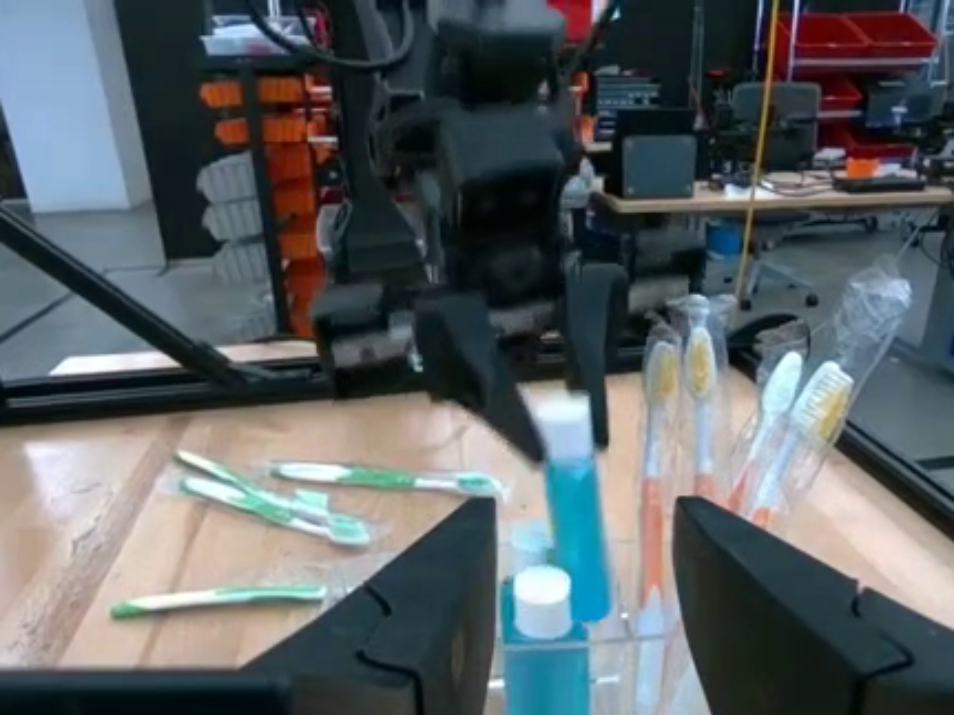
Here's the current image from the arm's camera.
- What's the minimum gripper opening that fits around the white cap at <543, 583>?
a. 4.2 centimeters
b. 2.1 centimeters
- b.
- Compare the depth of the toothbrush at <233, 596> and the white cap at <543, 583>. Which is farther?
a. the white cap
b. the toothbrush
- b.
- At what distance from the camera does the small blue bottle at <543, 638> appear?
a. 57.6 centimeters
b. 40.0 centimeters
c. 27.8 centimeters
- c.
